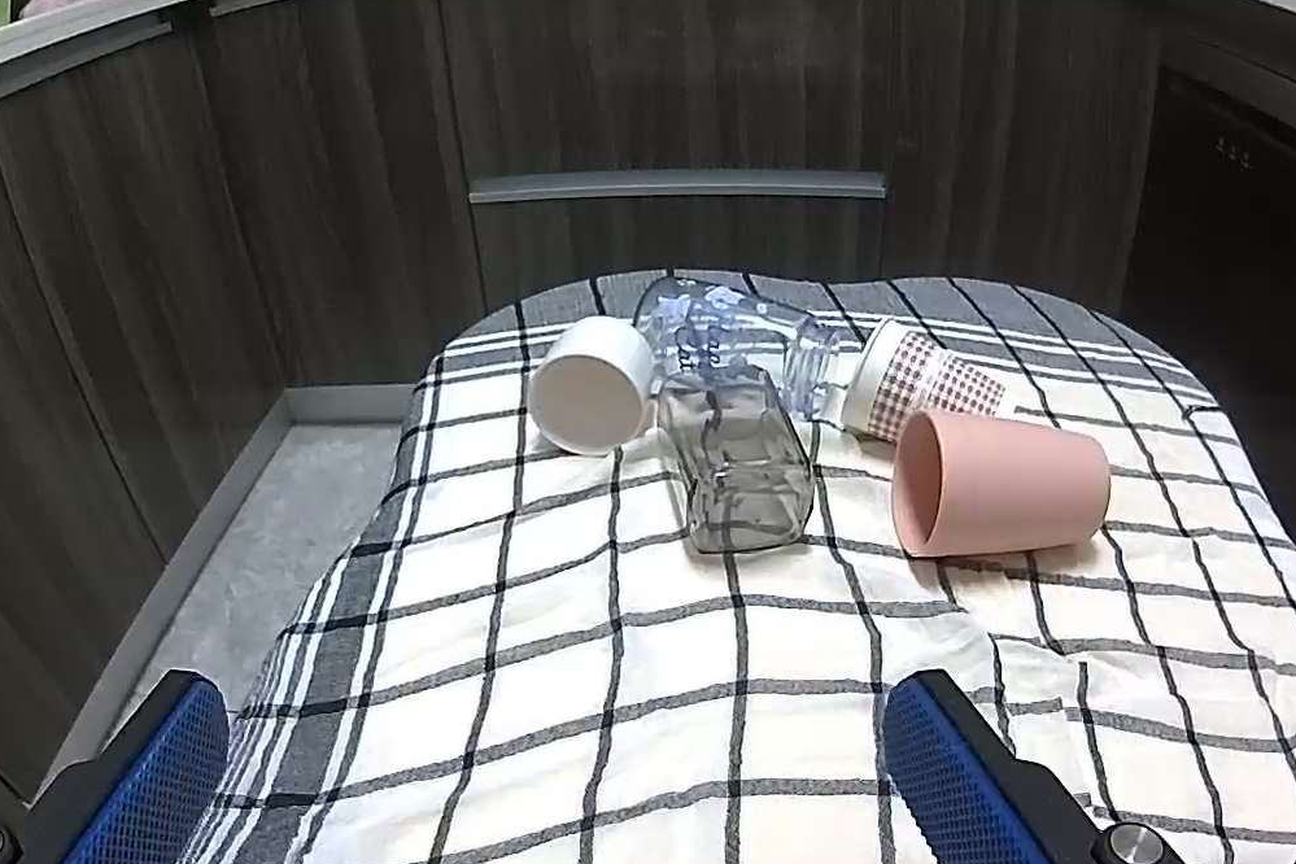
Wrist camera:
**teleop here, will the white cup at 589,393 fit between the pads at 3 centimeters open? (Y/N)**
N

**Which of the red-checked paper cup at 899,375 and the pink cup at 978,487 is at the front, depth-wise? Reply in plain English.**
I'd say the pink cup.

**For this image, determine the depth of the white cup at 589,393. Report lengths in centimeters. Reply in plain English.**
Depth: 44.8 centimeters.

